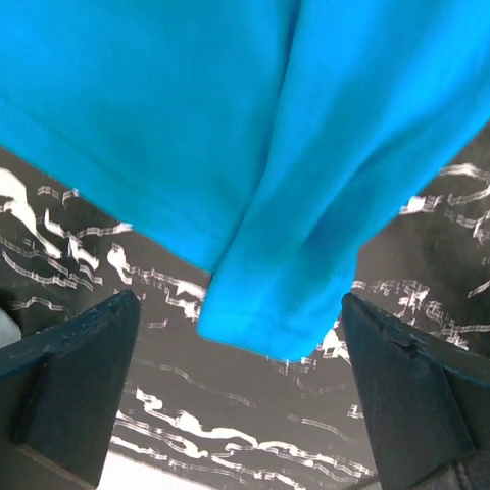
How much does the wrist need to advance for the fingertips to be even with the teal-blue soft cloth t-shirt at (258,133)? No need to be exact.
roughly 0.04 m
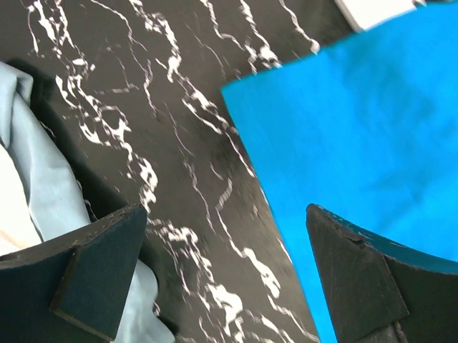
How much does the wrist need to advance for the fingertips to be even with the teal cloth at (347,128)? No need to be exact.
roughly 0.08 m
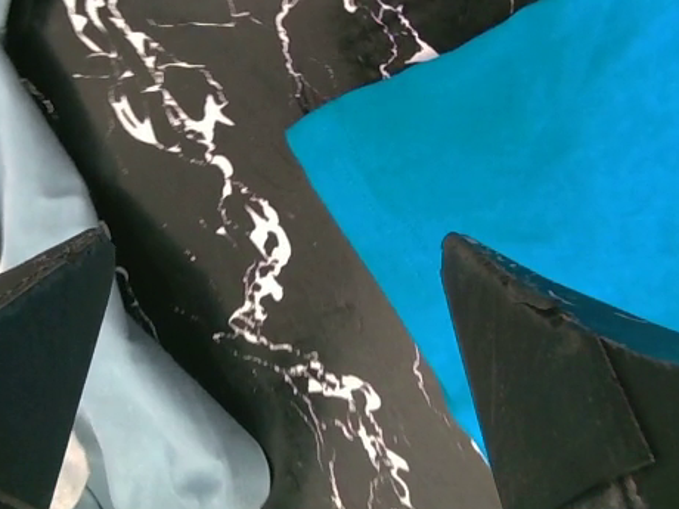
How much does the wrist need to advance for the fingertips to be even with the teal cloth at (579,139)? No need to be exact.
roughly 0.03 m
